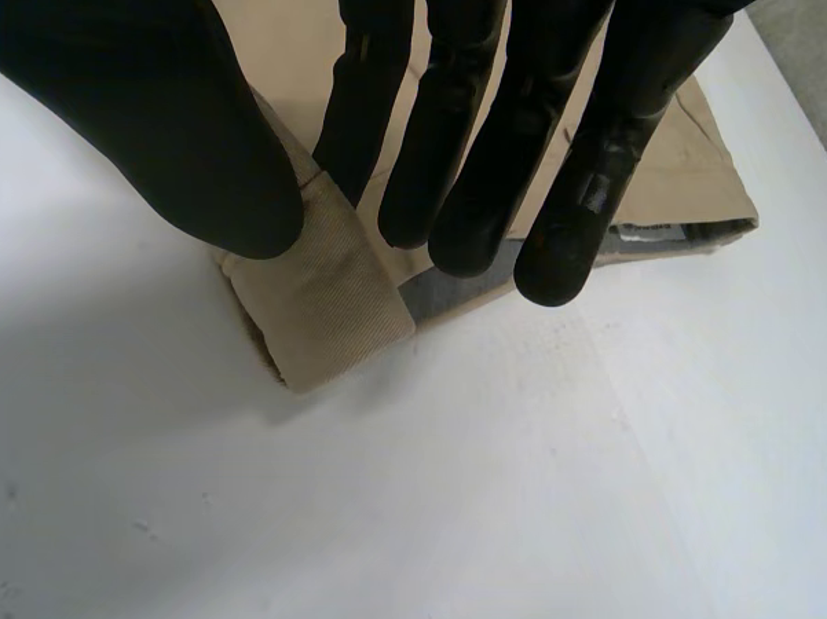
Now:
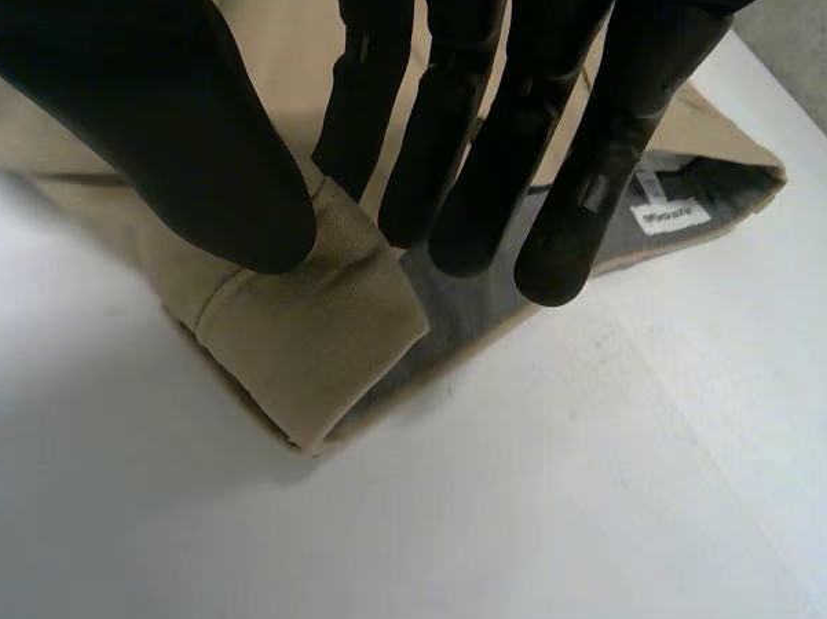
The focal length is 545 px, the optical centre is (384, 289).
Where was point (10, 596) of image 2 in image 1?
[50, 448]
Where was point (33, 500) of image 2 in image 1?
[71, 381]
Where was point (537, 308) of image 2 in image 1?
[506, 291]
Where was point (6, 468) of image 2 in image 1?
[52, 354]
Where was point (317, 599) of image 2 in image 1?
[279, 493]
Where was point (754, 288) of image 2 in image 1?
[718, 302]
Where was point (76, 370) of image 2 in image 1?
[111, 287]
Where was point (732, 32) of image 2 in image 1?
[764, 50]
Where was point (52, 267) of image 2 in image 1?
[99, 200]
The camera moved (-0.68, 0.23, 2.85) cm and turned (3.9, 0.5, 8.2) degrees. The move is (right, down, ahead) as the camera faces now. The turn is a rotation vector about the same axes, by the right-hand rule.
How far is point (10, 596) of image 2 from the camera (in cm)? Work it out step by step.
Same point in image 1: (50, 448)
Lens distortion: small
Without the rotation = (50, 448) rotated by (-3.9, -0.5, -8.2) degrees = (64, 538)
Disparity in y = 538 − 596 = -58 px
Pixels from centre = 538 − 289 = 249 px
Depth = (focal length × move down − pixels from centre × move ahead) / disparity = (545 × 0.23 − 249 × 2.85) / (-58) = (125.35 − 709.65) / (-58) = -584.3 / (-58) = 10.1 cm
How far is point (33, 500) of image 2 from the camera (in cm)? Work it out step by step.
Same point in image 1: (71, 381)
Lens distortion: small
Without the rotation = (71, 381) rotated by (-3.9, -0.5, -8.2) degrees = (79, 465)
Disparity in x = 79 − 33 = 46 px
Pixels from centre = 79 − 384 = -305 px
Depth = (focal length × move right − pixels from centre × move ahead) / disparity = (545 × (-0.68) − (-305) × 2.85) / 46 = (-370.6 − (-869.25)) / 46 = 498.65 / 46 = 10.8 cm
